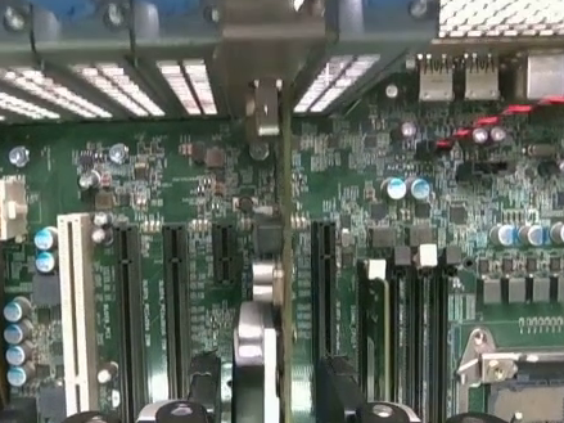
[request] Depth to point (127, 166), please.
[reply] 20.6 cm or so.
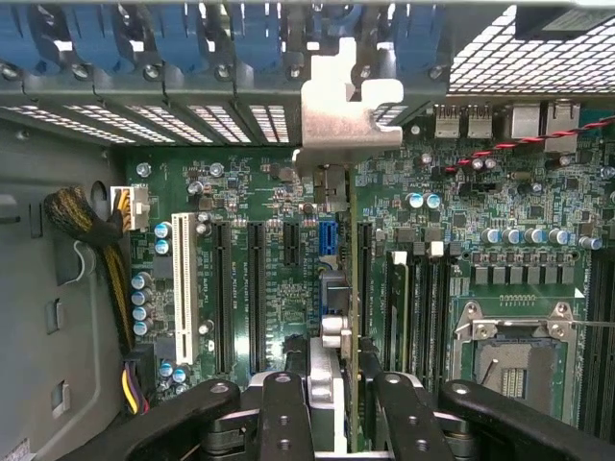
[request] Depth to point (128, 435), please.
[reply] 7.9 cm or so.
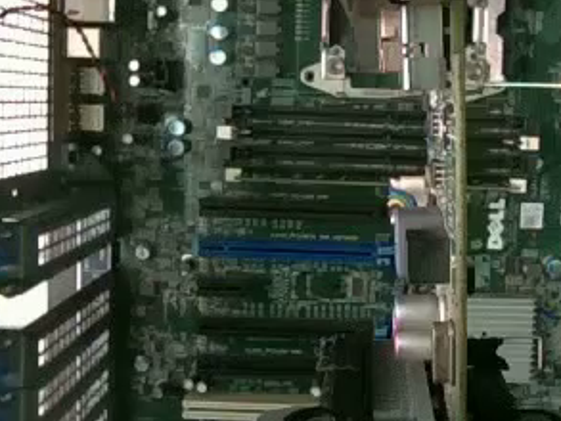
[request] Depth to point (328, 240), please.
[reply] 38.5 cm or so.
